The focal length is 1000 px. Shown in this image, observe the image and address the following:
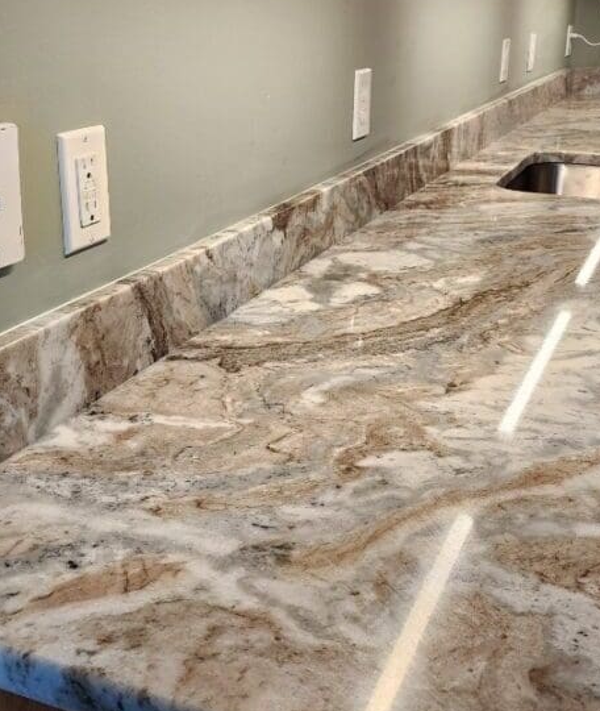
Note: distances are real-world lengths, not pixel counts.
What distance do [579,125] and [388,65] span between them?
4.27 feet

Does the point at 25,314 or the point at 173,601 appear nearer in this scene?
the point at 173,601

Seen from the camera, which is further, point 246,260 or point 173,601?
point 246,260

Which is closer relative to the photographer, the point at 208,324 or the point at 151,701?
the point at 151,701

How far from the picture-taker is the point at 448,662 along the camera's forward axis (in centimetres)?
55

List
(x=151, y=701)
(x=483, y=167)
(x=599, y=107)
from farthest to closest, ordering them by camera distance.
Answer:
(x=599, y=107) → (x=483, y=167) → (x=151, y=701)

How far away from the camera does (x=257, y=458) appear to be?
79 cm

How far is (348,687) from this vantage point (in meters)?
0.53

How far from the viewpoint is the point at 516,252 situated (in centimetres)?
146

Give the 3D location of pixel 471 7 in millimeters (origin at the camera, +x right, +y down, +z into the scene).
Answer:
(393, -796, 2272)

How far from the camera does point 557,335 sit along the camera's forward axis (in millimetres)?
1097

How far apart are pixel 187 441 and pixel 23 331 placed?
161 millimetres

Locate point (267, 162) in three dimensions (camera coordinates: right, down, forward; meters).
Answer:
(-0.04, -0.25, 1.28)

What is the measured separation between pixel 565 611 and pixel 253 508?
0.23 meters

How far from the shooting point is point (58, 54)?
0.83 m

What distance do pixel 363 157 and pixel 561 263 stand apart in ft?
1.39

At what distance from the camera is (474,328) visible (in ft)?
3.67

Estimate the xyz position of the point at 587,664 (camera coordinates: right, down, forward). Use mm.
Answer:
(160, 172, 551)

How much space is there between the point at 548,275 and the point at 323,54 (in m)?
0.45

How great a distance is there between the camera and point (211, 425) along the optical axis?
85cm

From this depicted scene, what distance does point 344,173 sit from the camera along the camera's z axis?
5.10 ft

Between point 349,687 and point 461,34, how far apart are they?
1.93 metres

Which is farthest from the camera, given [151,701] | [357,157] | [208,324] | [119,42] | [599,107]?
[599,107]
